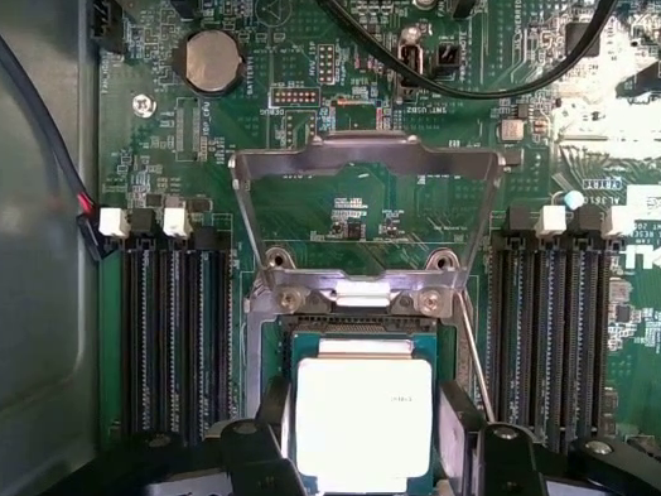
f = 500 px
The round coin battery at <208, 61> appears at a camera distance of 6.4 inches.
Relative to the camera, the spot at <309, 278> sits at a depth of 6.3 inches.
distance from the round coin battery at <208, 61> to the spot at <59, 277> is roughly 3.3 inches
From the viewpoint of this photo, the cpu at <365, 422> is 5.6 inches away.
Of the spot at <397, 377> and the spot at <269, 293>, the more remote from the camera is the spot at <269, 293>.
